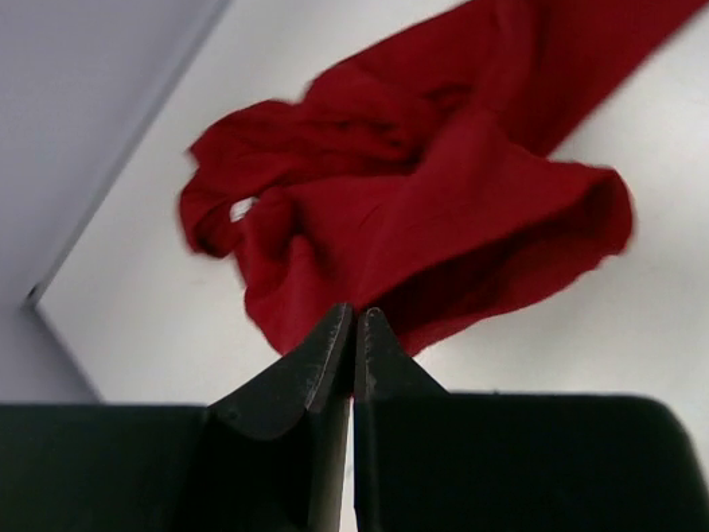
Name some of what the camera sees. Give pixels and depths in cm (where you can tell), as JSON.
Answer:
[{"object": "table", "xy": [702, 236], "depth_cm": 37.2}, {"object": "shirt", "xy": [420, 195]}]

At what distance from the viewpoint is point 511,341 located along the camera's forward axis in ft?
1.400

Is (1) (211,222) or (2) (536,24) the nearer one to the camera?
(2) (536,24)

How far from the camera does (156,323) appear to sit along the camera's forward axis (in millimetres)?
602

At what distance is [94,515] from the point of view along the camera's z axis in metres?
0.031

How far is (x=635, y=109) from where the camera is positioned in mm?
398

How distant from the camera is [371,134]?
0.473 metres

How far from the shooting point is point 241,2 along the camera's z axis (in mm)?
589

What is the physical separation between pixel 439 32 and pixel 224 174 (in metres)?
0.249

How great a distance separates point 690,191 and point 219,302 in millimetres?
444

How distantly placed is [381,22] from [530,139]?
0.197 metres

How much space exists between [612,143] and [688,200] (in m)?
0.070

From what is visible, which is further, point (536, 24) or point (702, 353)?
point (536, 24)

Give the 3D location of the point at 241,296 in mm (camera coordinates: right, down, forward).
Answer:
(-117, 32, 552)

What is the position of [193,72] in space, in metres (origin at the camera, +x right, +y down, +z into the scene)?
(-0.188, -0.226, 0.613)

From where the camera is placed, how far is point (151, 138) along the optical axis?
634 mm

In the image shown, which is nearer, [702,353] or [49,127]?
[702,353]

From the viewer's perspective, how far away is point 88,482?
0.032 meters
